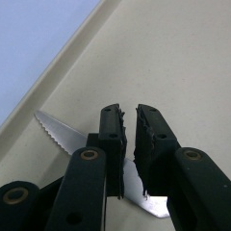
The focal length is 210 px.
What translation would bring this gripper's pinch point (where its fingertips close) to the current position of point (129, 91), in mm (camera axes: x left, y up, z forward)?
(-4, 24, 32)

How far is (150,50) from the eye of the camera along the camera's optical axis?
158mm

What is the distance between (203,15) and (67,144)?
5.88 inches

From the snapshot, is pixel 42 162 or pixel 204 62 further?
pixel 204 62

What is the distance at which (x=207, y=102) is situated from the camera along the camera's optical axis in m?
0.148

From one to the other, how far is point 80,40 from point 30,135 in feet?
0.239

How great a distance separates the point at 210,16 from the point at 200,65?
0.159ft

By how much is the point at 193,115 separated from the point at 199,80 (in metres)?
0.028

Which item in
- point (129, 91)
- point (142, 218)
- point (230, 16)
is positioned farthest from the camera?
point (230, 16)

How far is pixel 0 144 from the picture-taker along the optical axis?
121 millimetres

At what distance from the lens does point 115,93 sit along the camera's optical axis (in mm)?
144

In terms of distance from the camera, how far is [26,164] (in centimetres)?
12.4

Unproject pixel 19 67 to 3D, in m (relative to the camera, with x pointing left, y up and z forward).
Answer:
(0.070, 0.036, 0.150)

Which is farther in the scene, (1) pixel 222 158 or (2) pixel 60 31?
(2) pixel 60 31

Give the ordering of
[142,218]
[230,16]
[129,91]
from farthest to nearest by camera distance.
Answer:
1. [230,16]
2. [129,91]
3. [142,218]

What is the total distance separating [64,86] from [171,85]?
7.6 cm

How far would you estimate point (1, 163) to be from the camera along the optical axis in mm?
123

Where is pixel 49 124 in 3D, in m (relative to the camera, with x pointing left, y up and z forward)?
(0.042, -0.006, 0.133)

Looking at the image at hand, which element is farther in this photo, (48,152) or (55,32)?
(55,32)

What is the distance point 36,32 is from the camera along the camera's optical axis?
0.526 ft

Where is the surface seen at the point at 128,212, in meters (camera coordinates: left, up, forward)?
(-0.007, -0.056, 0.121)

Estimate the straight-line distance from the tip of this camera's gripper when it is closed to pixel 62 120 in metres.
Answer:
0.046

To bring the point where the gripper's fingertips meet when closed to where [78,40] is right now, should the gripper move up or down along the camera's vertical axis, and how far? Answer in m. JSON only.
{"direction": "up", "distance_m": 0.060}

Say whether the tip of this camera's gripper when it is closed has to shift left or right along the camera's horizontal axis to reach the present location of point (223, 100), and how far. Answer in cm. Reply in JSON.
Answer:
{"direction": "right", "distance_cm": 7.0}

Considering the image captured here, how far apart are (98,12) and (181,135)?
0.105 m

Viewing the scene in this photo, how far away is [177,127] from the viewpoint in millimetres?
140

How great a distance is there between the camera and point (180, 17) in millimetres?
170
